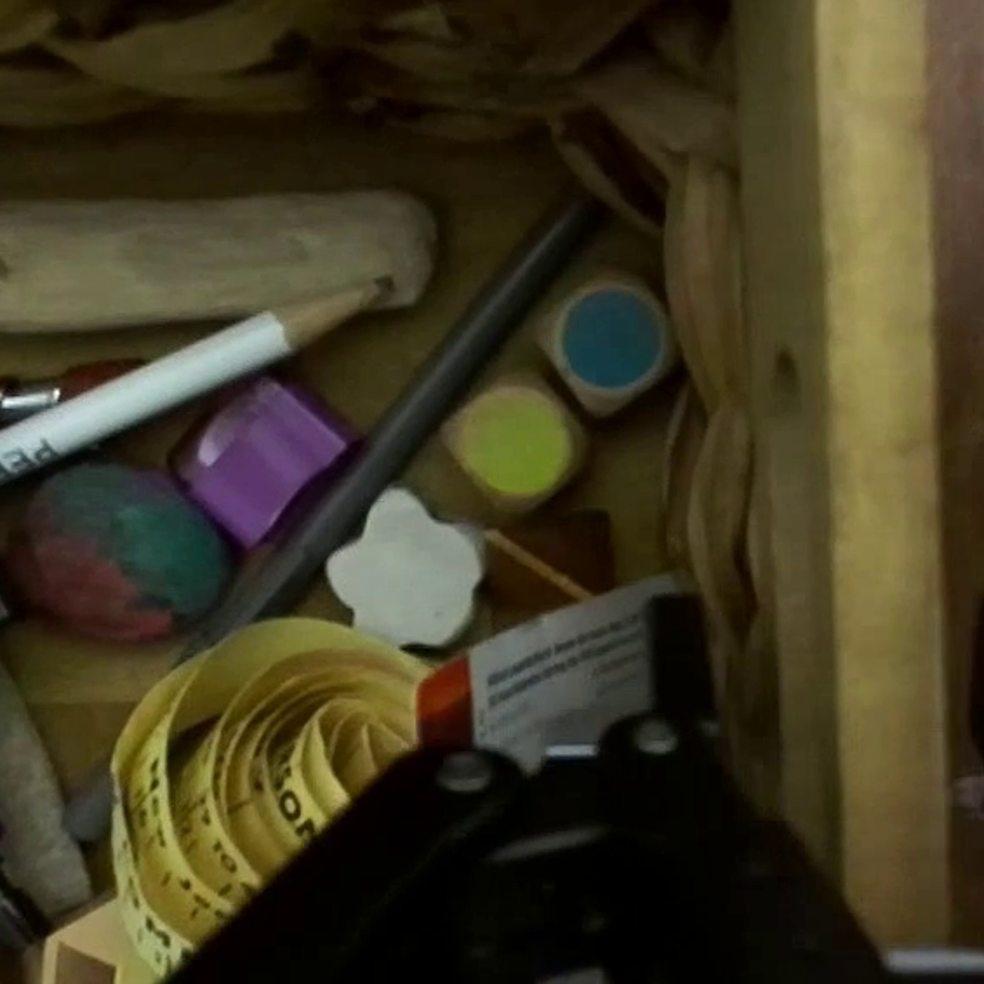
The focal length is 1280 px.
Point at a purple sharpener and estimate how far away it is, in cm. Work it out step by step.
Location: (266, 445)
Endpoints: (205, 512), (311, 395)
Size in the image = sqrt((311 - 205)**2 + (512 - 395)**2) = 158 px
Actual size ~ 2.7 cm
Distance from the camera = focal length * actual size / size in the image = 1280 * 2.7 / 158 = 21.9 cm
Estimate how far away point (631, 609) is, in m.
0.215
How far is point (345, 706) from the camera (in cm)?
20.8
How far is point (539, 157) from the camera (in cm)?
22.6
